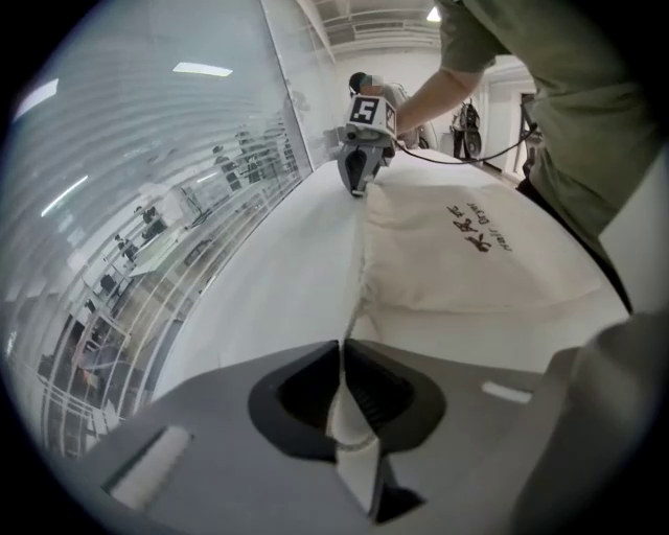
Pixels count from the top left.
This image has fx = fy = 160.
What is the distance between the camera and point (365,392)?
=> Close to 7.9 centimeters.
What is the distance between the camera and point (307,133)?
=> Close to 64.5 centimeters.
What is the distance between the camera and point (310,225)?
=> Close to 28.3 centimeters.
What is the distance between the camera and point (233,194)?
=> Close to 29.8 centimeters.
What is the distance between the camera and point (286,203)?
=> Close to 42.5 centimeters.
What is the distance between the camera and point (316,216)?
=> Close to 30.3 centimeters.
